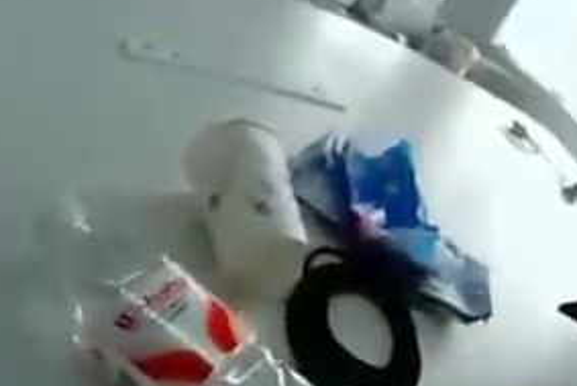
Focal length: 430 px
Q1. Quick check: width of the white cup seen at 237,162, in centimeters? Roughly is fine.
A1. I'd put it at 5 cm.

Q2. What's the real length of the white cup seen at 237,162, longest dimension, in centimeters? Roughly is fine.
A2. close to 12 cm

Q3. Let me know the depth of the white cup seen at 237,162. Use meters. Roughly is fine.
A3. Roughly 0.25 m.

